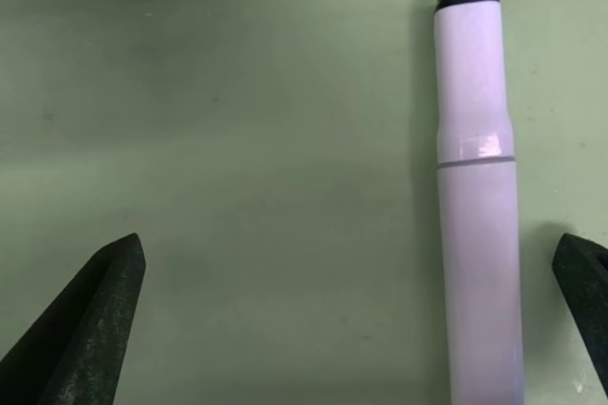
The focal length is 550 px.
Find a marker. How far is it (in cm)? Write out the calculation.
Pixel: (477, 260)
Edge pixels: (443, 272), (519, 269)
Size in the image = √((519 - 443)² + (272 - 269)²) = 76 px
True size ≈ 1.5 cm
Distance from the camera = focal length × true size / size in the image = 550 × 1.5 / 76 = 10.9 cm
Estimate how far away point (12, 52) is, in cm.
13.0
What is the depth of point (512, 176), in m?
0.11
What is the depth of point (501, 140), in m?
0.11
